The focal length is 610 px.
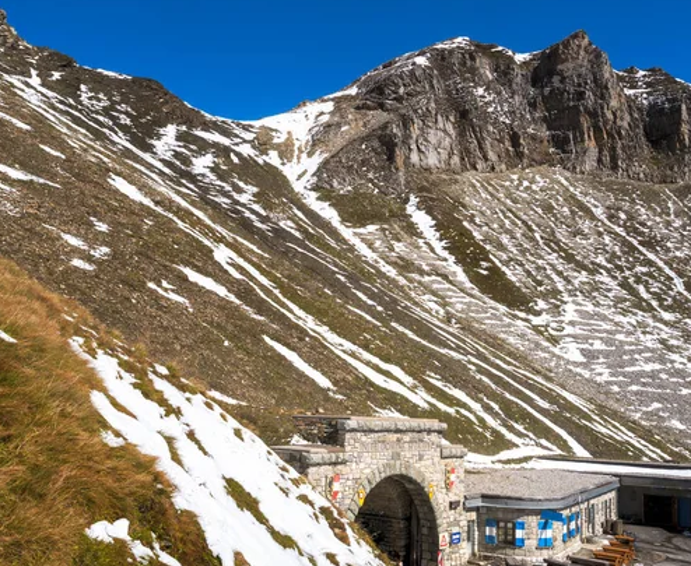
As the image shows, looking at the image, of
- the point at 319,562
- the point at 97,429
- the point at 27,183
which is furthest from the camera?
the point at 27,183

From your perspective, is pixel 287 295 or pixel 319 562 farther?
pixel 287 295

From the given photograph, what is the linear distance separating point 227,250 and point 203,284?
10665mm

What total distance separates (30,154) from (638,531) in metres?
56.0

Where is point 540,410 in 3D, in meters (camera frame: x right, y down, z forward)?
(18.18, 11.88, 55.78)

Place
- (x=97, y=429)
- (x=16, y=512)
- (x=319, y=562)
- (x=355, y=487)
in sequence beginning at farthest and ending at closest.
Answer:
(x=355, y=487), (x=319, y=562), (x=97, y=429), (x=16, y=512)

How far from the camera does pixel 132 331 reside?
3419 centimetres

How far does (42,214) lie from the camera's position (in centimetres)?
4284

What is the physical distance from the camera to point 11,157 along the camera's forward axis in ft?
166

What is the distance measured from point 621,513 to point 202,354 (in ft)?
107

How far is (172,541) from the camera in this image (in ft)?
24.2

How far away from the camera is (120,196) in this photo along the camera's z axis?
5406 centimetres

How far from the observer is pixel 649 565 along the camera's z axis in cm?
3143

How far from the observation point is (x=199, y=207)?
71684 mm

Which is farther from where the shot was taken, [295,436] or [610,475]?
[610,475]

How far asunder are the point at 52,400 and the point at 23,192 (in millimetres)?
42809

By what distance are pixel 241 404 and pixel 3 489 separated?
1042 inches

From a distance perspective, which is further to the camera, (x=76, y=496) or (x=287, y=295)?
(x=287, y=295)

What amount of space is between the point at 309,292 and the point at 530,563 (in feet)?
112

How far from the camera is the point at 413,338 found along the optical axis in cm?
5950

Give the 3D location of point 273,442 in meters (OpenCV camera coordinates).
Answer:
(-3.18, 7.07, 26.68)

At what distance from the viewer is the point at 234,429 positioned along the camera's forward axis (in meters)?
13.0

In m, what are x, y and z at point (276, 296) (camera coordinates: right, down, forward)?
(-5.83, 1.21, 51.23)
